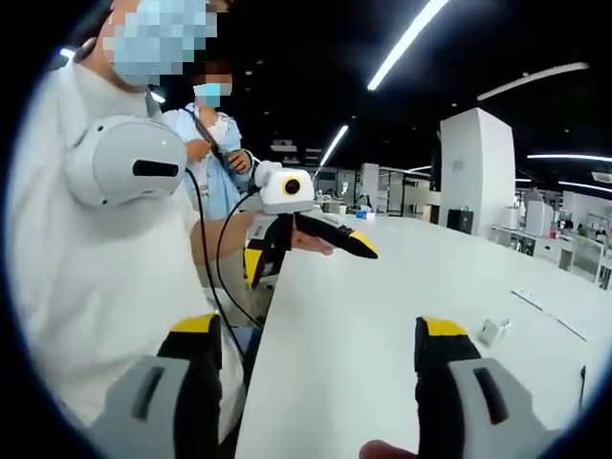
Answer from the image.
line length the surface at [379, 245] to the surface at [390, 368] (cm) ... 61.4
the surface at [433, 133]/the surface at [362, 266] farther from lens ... surface at [433, 133]
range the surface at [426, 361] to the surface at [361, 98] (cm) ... 384.3
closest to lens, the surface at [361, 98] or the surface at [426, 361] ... surface at [426, 361]
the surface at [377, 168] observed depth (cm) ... 520.5
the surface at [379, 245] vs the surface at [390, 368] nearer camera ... surface at [390, 368]
